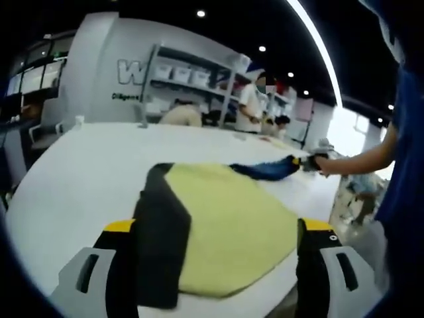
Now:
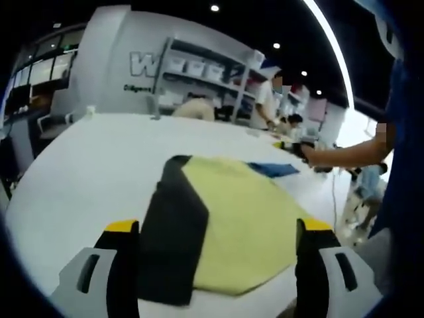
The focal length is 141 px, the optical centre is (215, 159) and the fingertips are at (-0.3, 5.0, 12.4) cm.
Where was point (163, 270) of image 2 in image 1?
[150, 274]
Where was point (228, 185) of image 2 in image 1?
[211, 190]
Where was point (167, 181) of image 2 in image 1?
[150, 189]
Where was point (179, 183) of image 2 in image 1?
[162, 191]
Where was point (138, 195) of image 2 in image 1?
[123, 203]
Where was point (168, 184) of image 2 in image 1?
[151, 192]
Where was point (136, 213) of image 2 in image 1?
[126, 217]
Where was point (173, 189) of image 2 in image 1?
[155, 197]
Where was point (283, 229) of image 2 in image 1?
[269, 231]
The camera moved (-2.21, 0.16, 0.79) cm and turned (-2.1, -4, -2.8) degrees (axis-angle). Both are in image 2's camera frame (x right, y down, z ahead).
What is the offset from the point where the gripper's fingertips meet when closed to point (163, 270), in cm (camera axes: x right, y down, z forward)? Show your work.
Match in image 1: (150, 274)
Lens distortion: too large to triangulate
Estimated depth ≈ 14.0 cm
Right of the camera ≈ -7.2 cm
Down from the camera ≈ 15.4 cm
From the fingertips = (right, down, depth) − fingertips = (-7.2, 15.4, 14.0) − (-0.3, 5.0, 12.4) = (-6.9, 10.4, 1.6) cm
Would closing now pinch that exact spot? no
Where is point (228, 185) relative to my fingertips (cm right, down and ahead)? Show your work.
Match in image 1: (211, 190)
Lens distortion: small
Corrected for the turn = (211, 190) rotated by (2.1, 4, 2.8) degrees = (219, 185)
Shift in x = 219 − 228 = -9 px, too small to triangulate
Estimated depth ≈ 38.2 cm
Right of the camera = (x − centre x) × depth ÷ focal length = (228 − 215) × 38.2 ÷ 141 = 3.5 cm
Down from the camera = (y − centre y) × depth ÷ focal length = (185 − 159) × 38.2 ÷ 141 = 7.0 cm
From the fingertips = (right, down, depth) − fingertips = (3.5, 7.0, 38.2) − (-0.3, 5.0, 12.4) = (3.8, 2.0, 25.8) cm
Would closing now pinch that exact spot? no
